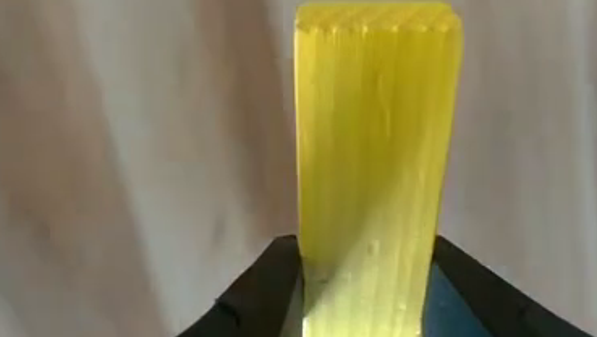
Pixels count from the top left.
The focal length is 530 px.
Q: Could you check which is nearer to the camera, the spot at pixel x=65, y=295 or the small yellow plastic bar at x=372, y=177?
A: small yellow plastic bar at x=372, y=177
Q: Which is at less depth: the spot at pixel x=214, y=132 or the spot at pixel x=211, y=324?
A: spot at pixel x=211, y=324
Q: How far is the spot at pixel x=270, y=88 from where the picture was taken (inches)?
A: 5.0
Q: Which sits further from the lens, the spot at pixel x=18, y=86 or the spot at pixel x=581, y=88?
A: spot at pixel x=581, y=88
Q: Tell me if the spot at pixel x=154, y=157 is nearer to the camera than 7 inches.
A: yes
Q: Tell me the distance between the spot at pixel x=214, y=132 and the small yellow plastic bar at x=372, y=177. Give it in inches.
A: 2.1
